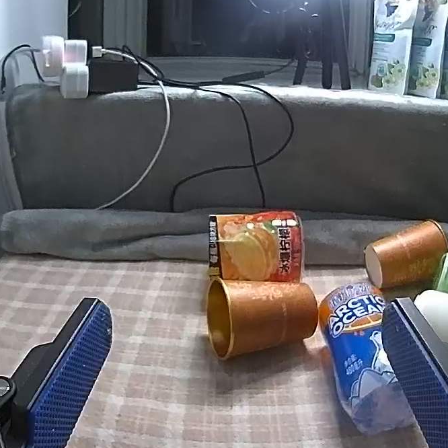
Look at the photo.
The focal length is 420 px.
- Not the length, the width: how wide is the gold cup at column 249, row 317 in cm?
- 5.5 cm
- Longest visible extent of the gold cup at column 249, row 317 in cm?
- 9.7 cm
